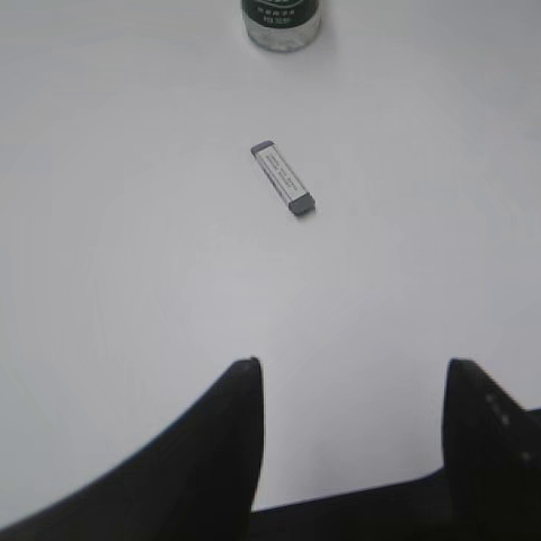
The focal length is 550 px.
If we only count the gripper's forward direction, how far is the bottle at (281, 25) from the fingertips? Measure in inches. ~13.0 inches
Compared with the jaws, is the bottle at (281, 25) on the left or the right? Left
